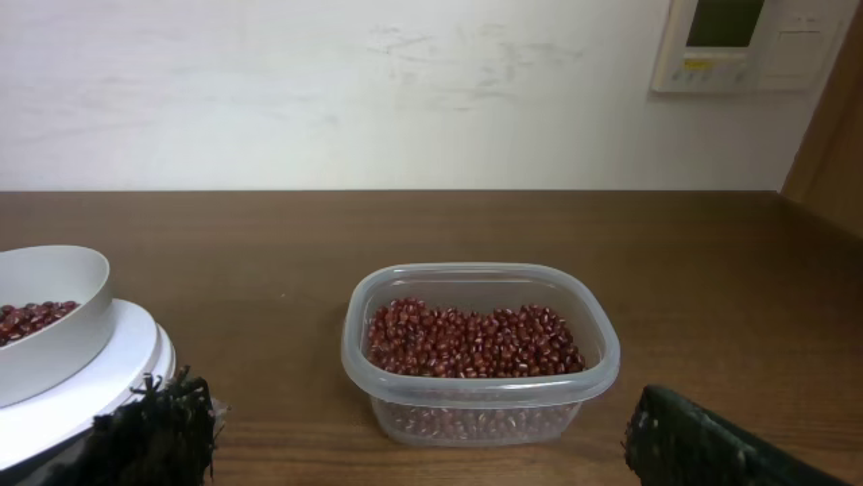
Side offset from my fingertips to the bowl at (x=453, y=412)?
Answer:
The left/right gap between the gripper fingers and the bowl at (x=453, y=412) measures 1.4 cm right.
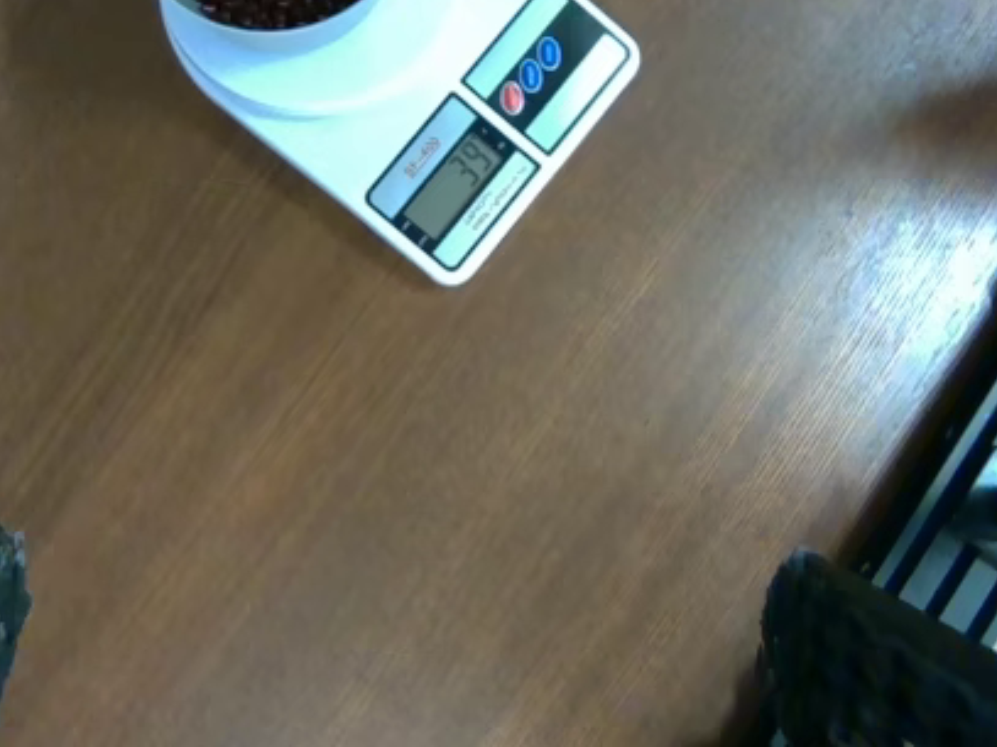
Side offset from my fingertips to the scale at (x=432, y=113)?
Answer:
The left/right gap between the gripper fingers and the scale at (x=432, y=113) measures 1.1 cm right.
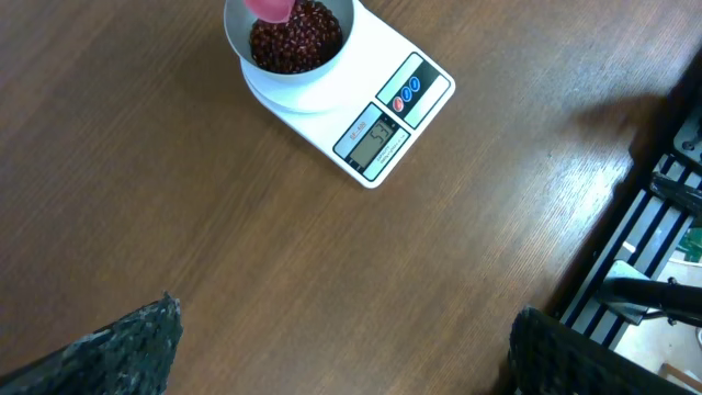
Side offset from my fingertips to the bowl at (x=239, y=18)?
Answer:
The left/right gap between the gripper fingers and the bowl at (x=239, y=18) measures 10.8 cm left.
